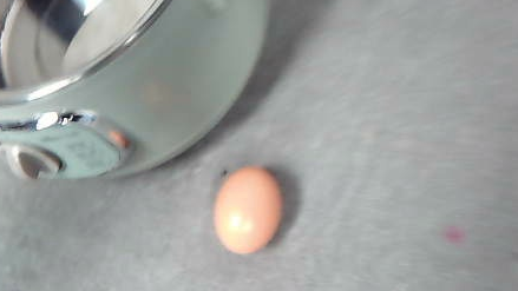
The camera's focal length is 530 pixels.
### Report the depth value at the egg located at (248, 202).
33.9 cm

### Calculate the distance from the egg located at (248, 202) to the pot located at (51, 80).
13.7 cm

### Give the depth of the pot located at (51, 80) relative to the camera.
29.1 cm

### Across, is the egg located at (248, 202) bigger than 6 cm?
no

